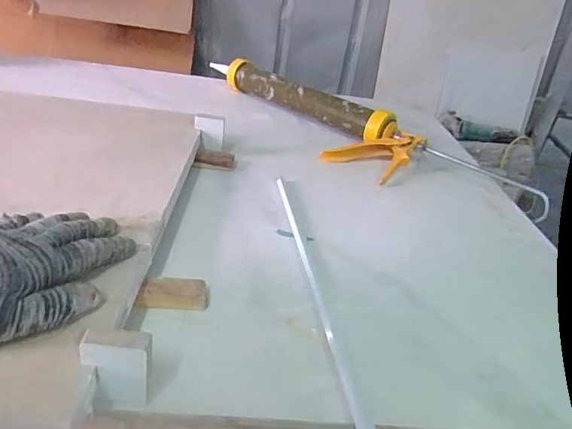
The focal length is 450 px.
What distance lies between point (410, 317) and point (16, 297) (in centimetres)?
32.0

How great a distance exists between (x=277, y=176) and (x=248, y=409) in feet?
1.205

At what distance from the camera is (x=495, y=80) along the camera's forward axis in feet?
4.757

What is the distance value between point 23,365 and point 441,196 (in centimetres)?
53.5

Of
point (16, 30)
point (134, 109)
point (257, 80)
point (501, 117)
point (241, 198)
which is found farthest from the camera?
point (501, 117)

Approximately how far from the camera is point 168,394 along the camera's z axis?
315mm

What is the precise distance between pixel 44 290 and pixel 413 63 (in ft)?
4.684

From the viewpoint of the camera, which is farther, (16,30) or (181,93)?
(16,30)

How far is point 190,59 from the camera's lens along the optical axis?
1357mm

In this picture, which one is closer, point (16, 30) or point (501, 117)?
point (16, 30)

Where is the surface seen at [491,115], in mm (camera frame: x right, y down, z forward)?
(688, -332, 1502)

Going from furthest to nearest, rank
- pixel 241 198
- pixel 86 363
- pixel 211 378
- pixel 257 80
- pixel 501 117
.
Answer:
1. pixel 501 117
2. pixel 257 80
3. pixel 241 198
4. pixel 211 378
5. pixel 86 363

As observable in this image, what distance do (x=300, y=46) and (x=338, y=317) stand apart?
4.272 ft

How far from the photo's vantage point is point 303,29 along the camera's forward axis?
1512 millimetres

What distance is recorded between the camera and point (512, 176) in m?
1.457

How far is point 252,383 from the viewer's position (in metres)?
0.332

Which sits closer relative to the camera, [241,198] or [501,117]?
[241,198]

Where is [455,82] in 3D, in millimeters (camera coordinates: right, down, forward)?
(559, -435, 1474)

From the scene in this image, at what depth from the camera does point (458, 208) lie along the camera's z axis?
60.6 centimetres

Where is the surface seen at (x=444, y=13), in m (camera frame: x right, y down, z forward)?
(0.496, -0.628, 1.402)

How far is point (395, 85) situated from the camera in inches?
59.62

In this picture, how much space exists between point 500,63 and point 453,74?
0.469 ft

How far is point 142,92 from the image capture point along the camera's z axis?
883mm
